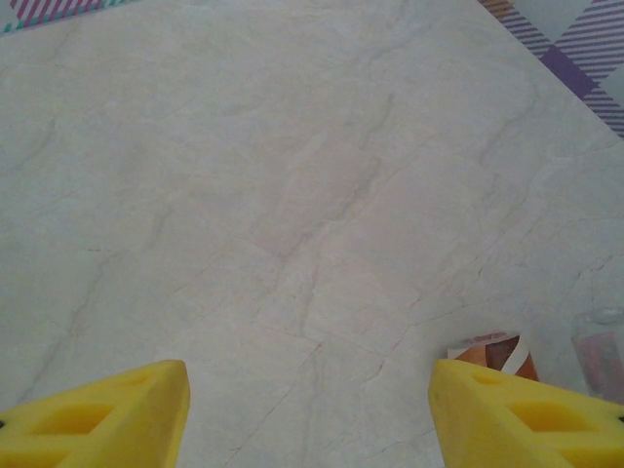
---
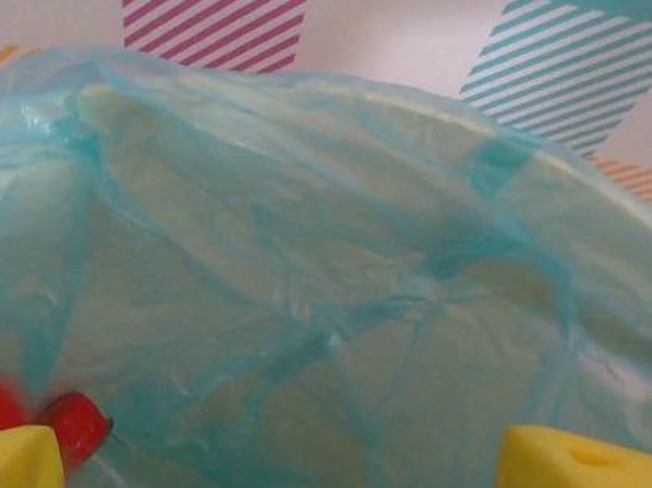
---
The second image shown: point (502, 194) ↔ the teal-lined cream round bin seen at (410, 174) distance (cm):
2.4
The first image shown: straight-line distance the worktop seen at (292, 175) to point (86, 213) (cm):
18.5
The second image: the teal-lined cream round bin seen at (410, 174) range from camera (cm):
16.1
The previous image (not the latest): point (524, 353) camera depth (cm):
27.6
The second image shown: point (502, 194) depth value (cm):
16.3
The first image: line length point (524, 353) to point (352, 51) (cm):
37.3
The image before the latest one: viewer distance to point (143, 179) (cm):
34.5
